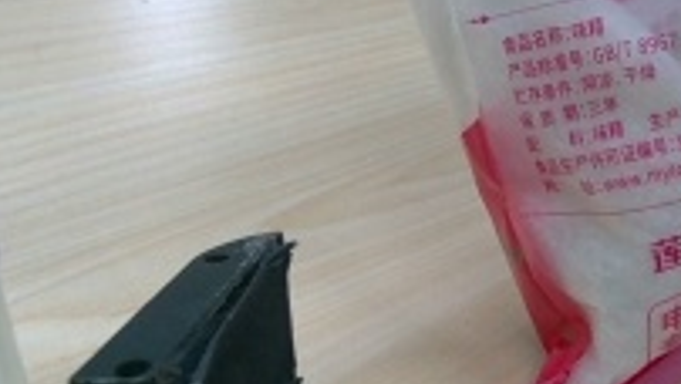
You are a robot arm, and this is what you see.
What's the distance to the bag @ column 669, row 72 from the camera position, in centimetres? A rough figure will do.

15 cm

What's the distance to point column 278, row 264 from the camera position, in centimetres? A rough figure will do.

9 cm

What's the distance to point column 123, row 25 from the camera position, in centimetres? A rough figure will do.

37 cm

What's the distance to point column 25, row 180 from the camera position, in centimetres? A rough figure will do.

26 cm

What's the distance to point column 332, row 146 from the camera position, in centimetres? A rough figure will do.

29 cm

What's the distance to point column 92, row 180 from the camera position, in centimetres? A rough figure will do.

26 cm

